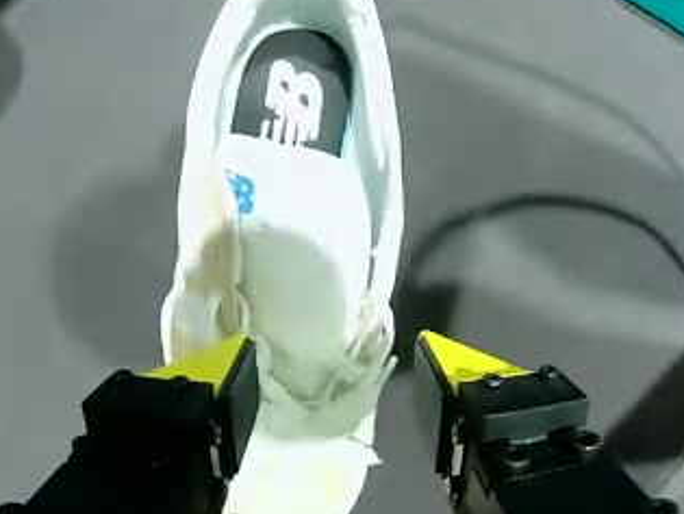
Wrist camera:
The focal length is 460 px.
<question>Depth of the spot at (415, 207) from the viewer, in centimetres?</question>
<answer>26.9 centimetres</answer>
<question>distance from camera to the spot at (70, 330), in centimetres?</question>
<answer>23.2 centimetres</answer>
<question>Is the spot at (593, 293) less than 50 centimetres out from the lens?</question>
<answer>Yes</answer>
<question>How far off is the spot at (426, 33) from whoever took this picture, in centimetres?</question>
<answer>27.3 centimetres</answer>
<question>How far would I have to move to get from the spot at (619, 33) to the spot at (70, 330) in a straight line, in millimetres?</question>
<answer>463 millimetres</answer>
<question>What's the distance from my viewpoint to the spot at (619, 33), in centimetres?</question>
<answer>30.6 centimetres</answer>
